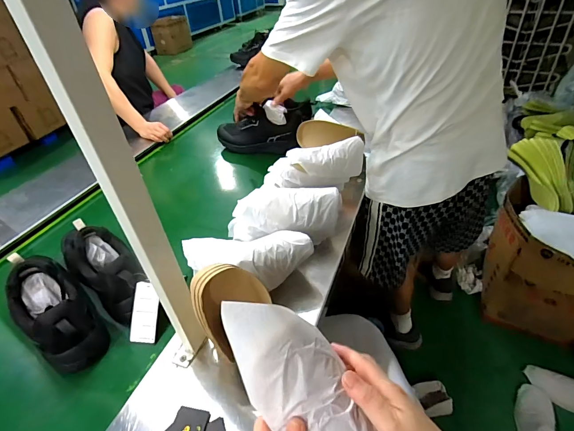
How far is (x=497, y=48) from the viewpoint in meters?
0.64

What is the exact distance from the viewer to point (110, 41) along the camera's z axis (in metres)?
1.18

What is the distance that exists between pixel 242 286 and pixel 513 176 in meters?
1.60

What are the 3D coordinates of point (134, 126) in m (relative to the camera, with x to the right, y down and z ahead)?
(-0.567, -0.332, 1.221)

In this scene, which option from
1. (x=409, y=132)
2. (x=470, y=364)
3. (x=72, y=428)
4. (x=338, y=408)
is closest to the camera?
(x=338, y=408)

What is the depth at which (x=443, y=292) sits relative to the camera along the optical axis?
1367mm

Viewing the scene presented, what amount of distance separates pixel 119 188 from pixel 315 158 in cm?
46.1

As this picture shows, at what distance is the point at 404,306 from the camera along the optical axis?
3.955 feet

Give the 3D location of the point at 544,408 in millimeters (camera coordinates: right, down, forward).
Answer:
(827, 620, 1055)

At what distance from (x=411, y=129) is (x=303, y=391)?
563 millimetres

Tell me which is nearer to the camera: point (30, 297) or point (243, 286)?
point (243, 286)

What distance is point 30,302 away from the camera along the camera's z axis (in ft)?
1.86

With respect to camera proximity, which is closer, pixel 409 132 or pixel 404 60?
pixel 404 60

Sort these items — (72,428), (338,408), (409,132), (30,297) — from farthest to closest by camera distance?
(409,132) > (30,297) > (72,428) > (338,408)

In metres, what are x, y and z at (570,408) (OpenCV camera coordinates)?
(0.926, 0.631, 1.074)

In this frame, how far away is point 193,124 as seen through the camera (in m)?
1.36

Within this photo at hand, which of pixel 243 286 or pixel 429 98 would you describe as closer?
pixel 243 286

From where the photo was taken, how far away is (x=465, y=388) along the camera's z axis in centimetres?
116.2

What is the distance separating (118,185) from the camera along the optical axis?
0.35m

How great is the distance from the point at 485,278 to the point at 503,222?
0.28m

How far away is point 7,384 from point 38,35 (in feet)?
2.00

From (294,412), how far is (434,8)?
2.107 feet

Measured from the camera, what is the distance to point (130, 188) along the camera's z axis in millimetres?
368
